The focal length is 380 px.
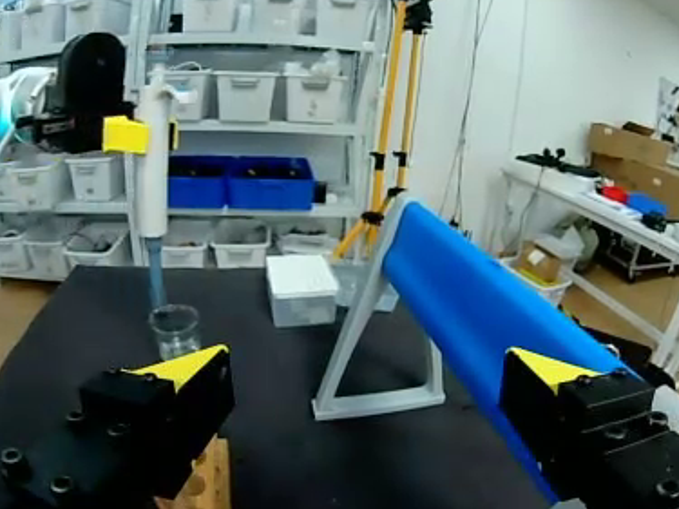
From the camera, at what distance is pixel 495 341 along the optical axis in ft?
0.630

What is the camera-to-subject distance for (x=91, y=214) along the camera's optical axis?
2004mm

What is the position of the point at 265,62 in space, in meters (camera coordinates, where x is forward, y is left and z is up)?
(1.928, 0.436, 1.064)

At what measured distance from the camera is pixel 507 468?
13.83 inches

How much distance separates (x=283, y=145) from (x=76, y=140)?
6.876 feet

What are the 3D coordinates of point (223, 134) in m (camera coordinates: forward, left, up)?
(2.177, 0.717, 0.713)

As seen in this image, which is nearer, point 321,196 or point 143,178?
point 143,178

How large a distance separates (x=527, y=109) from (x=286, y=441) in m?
2.866

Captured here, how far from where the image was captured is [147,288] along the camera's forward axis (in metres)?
0.657

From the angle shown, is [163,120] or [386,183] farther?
[386,183]

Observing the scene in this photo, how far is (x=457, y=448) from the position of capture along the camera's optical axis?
38.7 centimetres

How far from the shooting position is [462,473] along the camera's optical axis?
0.352m

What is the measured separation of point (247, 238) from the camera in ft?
7.124

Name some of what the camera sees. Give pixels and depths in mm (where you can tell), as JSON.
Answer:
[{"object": "pipette", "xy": [153, 187], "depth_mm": 267}, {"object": "beaker", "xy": [174, 328]}]

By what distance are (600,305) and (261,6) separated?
8.873 ft

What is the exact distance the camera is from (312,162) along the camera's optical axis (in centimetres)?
233.5

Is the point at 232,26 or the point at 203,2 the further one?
the point at 232,26

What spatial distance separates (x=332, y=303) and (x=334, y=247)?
1.466 meters
